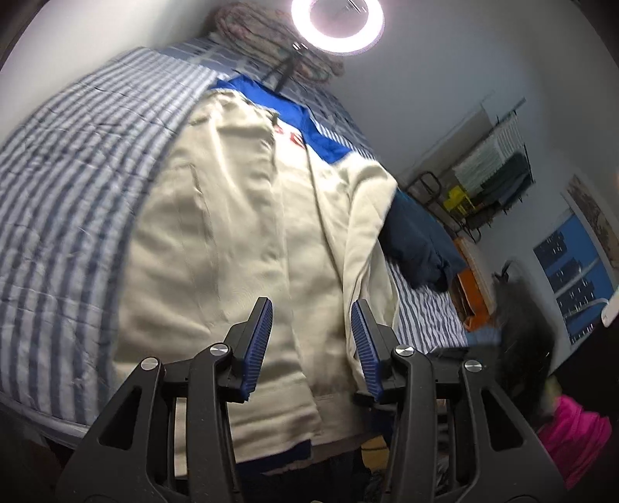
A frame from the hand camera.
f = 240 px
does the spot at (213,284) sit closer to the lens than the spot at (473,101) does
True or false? true
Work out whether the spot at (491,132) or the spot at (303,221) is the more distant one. the spot at (491,132)
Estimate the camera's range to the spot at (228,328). 16.1 cm
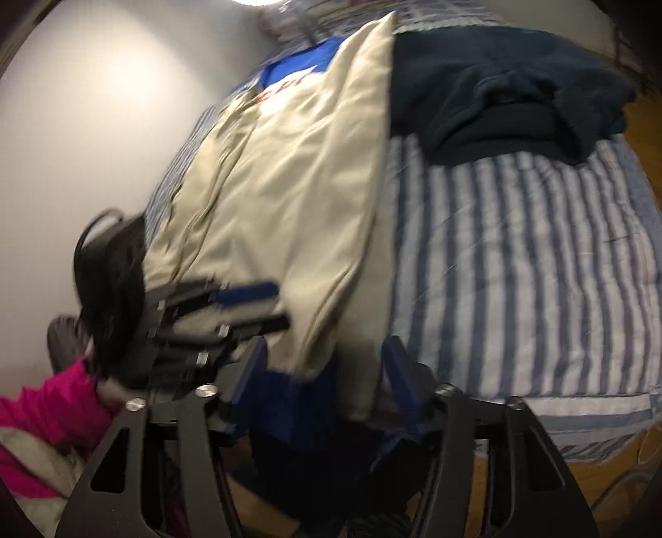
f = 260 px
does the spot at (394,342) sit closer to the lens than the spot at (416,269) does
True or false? true
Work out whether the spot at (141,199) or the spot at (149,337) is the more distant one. the spot at (141,199)
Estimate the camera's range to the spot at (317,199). 17.4 cm
